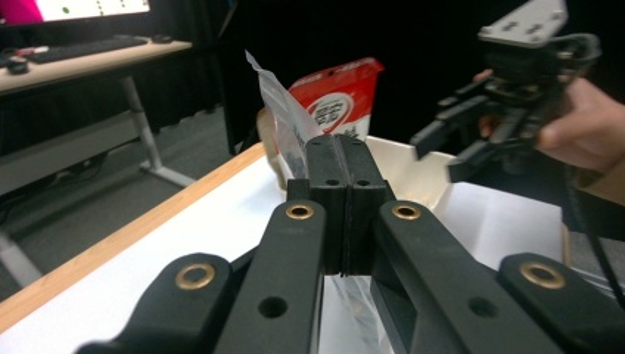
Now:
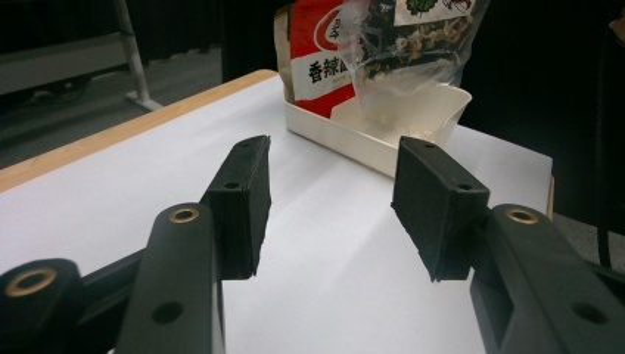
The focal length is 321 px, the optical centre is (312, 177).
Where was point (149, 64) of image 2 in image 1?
[160, 131]
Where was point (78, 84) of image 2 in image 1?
[96, 161]
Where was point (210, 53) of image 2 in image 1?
[215, 113]
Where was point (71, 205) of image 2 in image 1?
[78, 331]
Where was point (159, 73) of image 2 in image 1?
[170, 138]
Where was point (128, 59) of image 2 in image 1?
[140, 133]
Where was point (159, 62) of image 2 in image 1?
[169, 128]
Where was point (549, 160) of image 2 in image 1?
[558, 209]
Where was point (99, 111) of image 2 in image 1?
[116, 184]
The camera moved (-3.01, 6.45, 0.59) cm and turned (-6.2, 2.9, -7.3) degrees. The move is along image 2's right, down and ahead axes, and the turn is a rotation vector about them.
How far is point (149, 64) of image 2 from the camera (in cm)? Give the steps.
In image 1: (160, 131)
Lens distortion: small
With the camera's turn undone = (160, 131) rotated by (6.2, -2.9, 7.3) degrees = (145, 72)
Parallax in y = 72 - 64 = 8 px, too small to triangulate
Estimated depth ~ 226.0 cm
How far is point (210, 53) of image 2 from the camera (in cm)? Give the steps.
In image 1: (215, 113)
Lens distortion: small
With the camera's turn undone = (215, 113) rotated by (6.2, -2.9, 7.3) degrees = (205, 61)
Parallax in y = 61 - 53 = 8 px, too small to triangulate
Estimated depth ~ 257.2 cm
